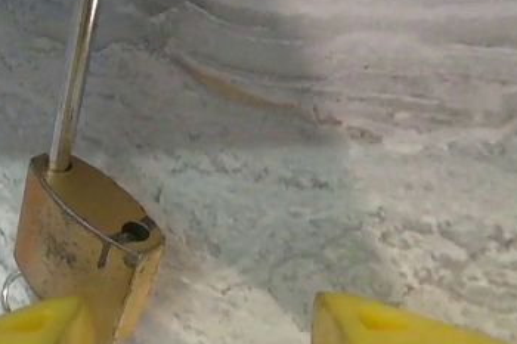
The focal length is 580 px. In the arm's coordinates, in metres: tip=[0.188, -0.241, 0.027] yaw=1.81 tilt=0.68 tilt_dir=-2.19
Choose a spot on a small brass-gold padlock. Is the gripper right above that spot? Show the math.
Small brass-gold padlock: at (87, 248)
Spot straight below the gripper: (234, 304)
Error right in the image ≈ -0.019 m
Error up in the image ≈ 0.012 m
Image right, in the arm's axes = (cos(yaw), sin(yaw)) = (cos(1.81), sin(1.81)) = (-0.237, 0.972)
Image up, in the arm's axes = (-sin(yaw), cos(yaw)) = (-0.972, -0.237)
Move = error right × image right + error up × image up = -0.019 × (-0.237, 0.972) + 0.012 × (-0.972, -0.237) = (-0.007, -0.021) m
New position = tip + move = (0.188, -0.241) + (-0.007, -0.021) = (0.181, -0.262) m
Length of the move = √((-0.007)² + (-0.021)²) = 0.022 m
Lined up (within 0.02 m)? 0.022 ≥ 0.02, so no
